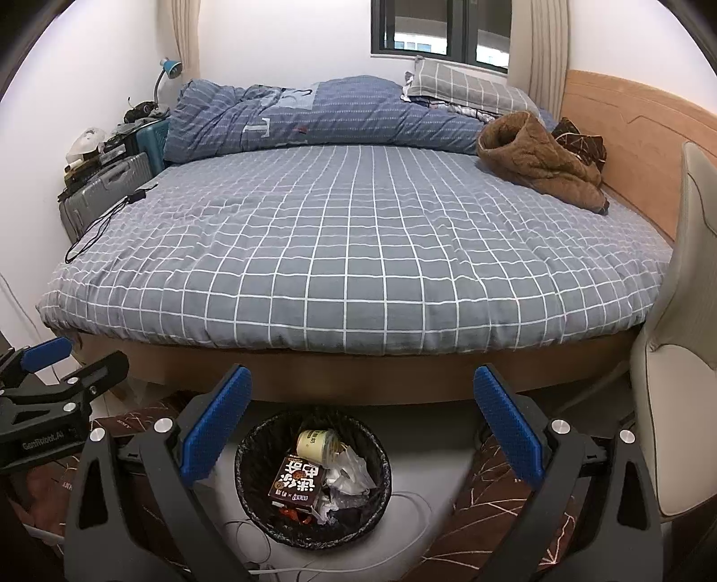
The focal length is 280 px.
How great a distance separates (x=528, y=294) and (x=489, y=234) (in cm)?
16.2

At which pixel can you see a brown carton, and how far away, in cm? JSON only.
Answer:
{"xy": [297, 483], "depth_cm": 43.7}

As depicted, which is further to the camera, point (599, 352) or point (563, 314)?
point (599, 352)

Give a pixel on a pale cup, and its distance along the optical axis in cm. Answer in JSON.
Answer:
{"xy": [316, 442], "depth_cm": 46.6}

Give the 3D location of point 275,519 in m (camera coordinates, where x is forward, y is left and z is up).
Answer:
(0.349, 0.160, -0.409)

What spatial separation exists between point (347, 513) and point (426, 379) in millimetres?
308

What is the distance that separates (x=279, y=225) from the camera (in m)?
0.480

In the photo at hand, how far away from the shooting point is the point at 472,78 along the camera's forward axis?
0.963 meters

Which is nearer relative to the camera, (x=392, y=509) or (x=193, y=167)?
(x=392, y=509)

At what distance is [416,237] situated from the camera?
17.25 inches

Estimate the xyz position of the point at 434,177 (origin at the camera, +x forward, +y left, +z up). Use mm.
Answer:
(716, -196, 323)

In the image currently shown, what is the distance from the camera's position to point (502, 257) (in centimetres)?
40.9

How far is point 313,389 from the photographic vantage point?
45.1cm

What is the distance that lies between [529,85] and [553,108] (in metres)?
0.184

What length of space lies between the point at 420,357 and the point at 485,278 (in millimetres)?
147

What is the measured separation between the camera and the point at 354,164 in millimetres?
813

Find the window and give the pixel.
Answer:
[442,27]

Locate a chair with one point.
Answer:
(681, 358)

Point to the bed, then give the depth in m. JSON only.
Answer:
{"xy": [358, 250], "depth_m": 0.400}

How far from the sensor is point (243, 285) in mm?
352

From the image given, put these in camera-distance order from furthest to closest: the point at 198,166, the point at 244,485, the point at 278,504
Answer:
the point at 198,166 → the point at 278,504 → the point at 244,485

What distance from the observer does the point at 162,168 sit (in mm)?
936

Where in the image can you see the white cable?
[379, 563]
